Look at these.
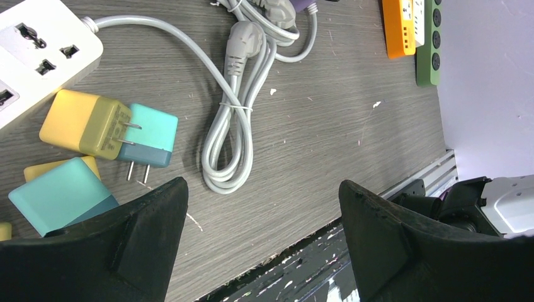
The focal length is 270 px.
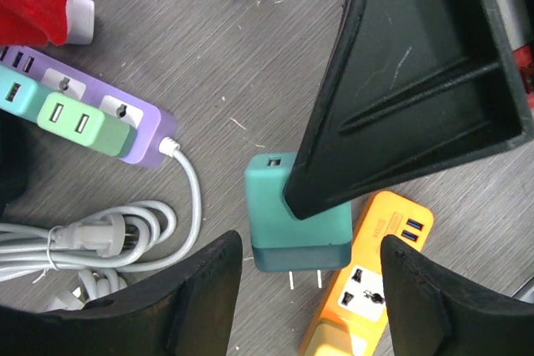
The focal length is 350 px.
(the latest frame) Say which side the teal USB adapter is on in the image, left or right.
left

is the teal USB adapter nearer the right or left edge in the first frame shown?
left

